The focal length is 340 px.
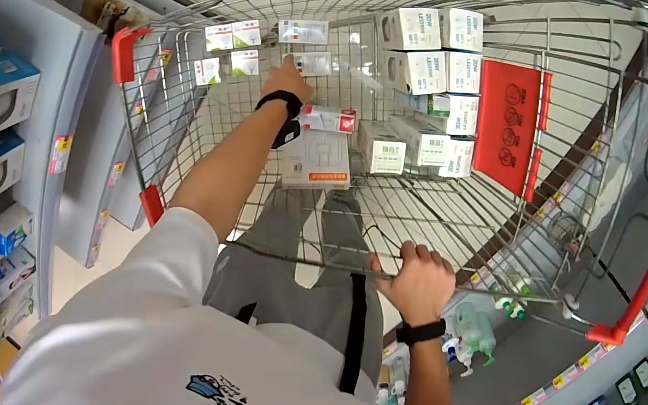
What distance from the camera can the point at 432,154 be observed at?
1.965ft

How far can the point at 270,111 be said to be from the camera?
0.48m

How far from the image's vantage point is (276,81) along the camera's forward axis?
1.779 ft

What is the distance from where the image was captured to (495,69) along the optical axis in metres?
0.50

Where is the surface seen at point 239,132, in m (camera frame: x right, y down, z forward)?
(-0.106, -0.091, 0.414)

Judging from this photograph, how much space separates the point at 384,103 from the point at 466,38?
0.26 metres

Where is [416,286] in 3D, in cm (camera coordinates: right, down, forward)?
(13.5, 11.9, 46.0)

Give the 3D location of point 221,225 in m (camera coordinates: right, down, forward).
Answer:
(-0.112, 0.024, 0.356)

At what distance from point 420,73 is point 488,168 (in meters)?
0.22

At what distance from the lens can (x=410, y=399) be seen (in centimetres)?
42.4

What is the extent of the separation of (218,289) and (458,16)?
0.67 meters

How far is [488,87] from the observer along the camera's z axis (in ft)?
1.76

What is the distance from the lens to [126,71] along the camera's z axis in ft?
1.39

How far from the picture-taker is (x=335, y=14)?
0.65 metres

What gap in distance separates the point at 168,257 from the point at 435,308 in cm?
37.8

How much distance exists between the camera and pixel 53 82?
1.317 feet

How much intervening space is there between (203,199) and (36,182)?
497mm
